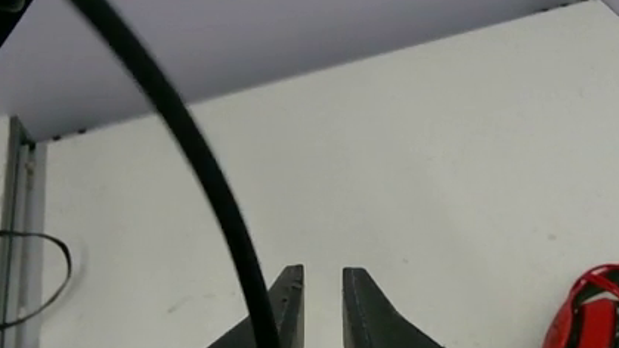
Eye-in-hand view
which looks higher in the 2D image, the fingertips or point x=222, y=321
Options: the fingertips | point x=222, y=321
the fingertips
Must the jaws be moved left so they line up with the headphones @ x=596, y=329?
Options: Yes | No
No
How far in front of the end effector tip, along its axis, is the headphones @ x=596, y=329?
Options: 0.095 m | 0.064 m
0.095 m
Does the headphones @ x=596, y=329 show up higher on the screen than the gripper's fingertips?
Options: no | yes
no
